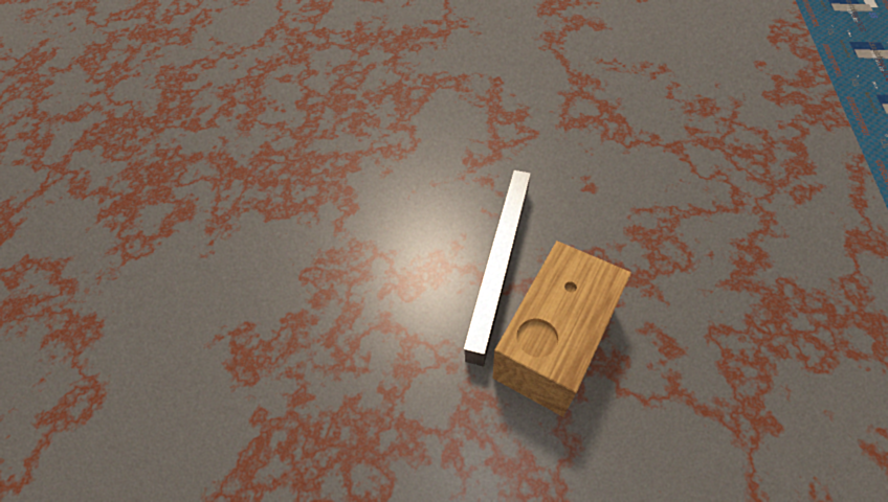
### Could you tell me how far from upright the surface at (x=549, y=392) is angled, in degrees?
0

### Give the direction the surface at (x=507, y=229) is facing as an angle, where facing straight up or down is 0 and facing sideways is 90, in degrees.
0

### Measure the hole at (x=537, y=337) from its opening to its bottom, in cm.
0.4

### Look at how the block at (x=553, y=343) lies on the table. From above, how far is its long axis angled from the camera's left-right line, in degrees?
59

